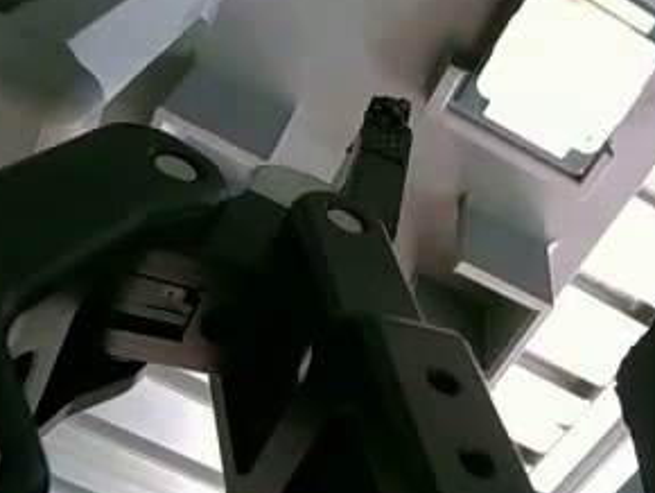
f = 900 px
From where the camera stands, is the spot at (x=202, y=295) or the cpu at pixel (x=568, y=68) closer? It's the spot at (x=202, y=295).
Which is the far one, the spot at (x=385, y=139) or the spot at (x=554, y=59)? The spot at (x=554, y=59), I'd say.
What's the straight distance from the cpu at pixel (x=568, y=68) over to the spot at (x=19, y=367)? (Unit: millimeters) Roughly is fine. The distance is about 200 mm.
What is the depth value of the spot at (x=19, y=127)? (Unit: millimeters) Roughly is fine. 146 mm.
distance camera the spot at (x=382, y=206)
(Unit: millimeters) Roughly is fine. 125 mm, roughly.
